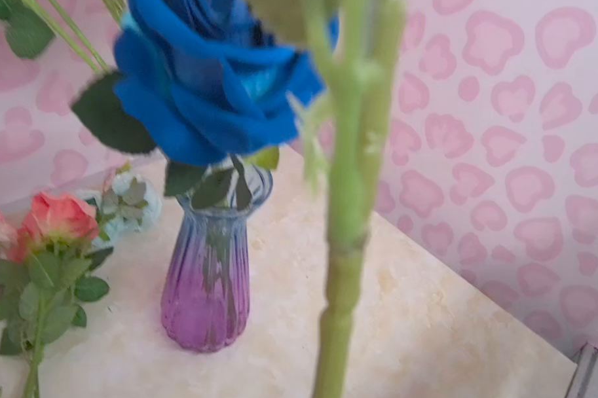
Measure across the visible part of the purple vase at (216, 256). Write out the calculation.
Physical size ≈ 7.7 cm
Opposite edges: (174, 249), (248, 262)
Apparent size = √((248 - 174)² + (262 - 249)²) = 75 px
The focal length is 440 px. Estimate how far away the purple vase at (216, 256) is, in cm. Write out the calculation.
Depth = focal length · physical size / apparent size = 440 · 7.7 / 75 = 45.2 cm
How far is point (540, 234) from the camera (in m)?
0.698
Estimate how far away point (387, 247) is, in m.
0.750
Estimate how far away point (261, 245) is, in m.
0.678
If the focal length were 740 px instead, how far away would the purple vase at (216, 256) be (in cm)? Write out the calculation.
Depth = focal length · physical size / apparent size = 740 · 7.7 / 75 = 76.0 cm
